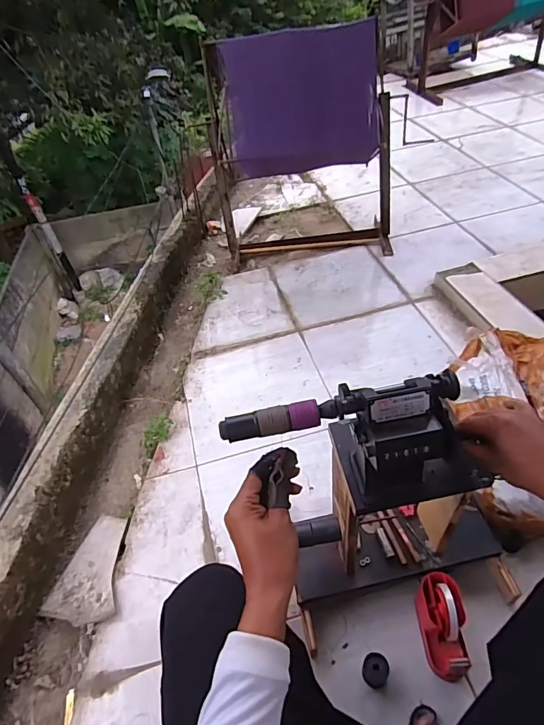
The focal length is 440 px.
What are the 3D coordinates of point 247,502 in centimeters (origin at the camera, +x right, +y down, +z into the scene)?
(-2.7, 15.6, 48.4)

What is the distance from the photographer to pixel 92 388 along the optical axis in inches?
46.90

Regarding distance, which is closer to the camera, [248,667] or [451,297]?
[248,667]

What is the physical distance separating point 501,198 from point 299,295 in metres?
1.10

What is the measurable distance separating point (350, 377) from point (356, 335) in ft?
0.64

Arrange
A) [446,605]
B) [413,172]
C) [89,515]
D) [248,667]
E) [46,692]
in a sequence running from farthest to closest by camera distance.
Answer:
1. [413,172]
2. [89,515]
3. [46,692]
4. [446,605]
5. [248,667]

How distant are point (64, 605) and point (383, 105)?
5.307 ft

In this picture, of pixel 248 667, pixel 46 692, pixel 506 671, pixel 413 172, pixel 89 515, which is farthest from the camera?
pixel 413 172

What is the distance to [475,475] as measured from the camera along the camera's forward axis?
1.981ft

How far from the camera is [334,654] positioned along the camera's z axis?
31.65 inches

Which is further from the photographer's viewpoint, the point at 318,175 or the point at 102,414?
the point at 318,175

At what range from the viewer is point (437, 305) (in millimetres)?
1473

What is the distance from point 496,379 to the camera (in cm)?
98.5

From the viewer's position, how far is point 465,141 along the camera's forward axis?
243.1 centimetres

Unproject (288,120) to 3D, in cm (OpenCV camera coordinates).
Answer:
(5.4, -78.1, 140.7)

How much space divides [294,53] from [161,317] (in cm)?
93.6

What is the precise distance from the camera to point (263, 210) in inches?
80.08

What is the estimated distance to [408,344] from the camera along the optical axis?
1.36 metres

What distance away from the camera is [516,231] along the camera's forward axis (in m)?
1.73

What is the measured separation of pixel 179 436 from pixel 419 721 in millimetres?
784

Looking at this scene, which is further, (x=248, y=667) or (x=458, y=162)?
(x=458, y=162)

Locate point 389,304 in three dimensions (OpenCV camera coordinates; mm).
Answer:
(399, -195, 1477)

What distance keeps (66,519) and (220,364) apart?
1.924ft
